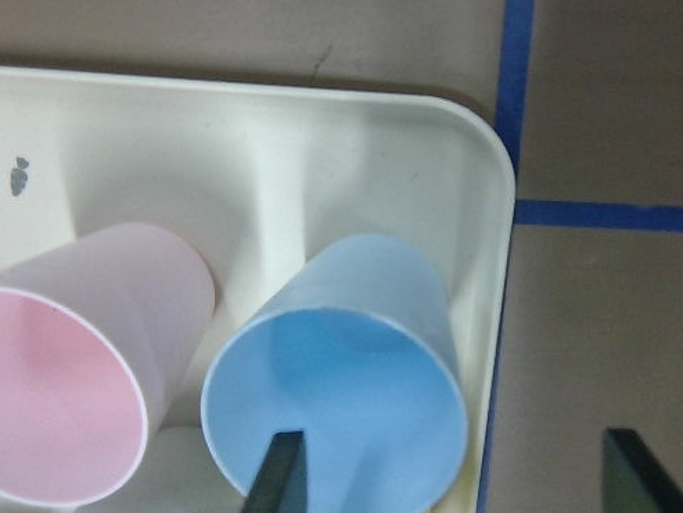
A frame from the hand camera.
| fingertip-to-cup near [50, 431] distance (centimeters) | 13.1 |
